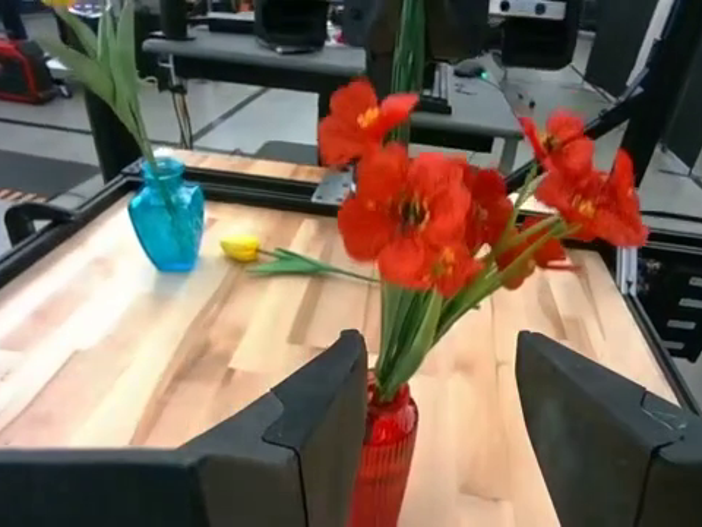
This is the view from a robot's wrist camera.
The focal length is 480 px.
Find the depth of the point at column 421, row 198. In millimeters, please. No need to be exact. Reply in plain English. I'd say 137 mm.
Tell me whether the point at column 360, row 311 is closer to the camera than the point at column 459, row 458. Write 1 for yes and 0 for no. 0
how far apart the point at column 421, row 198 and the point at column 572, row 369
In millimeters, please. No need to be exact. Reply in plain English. approx 71 mm
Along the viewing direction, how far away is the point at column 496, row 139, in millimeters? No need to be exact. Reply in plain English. That's 953 mm.
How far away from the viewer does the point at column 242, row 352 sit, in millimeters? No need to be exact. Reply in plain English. That's 482 mm.
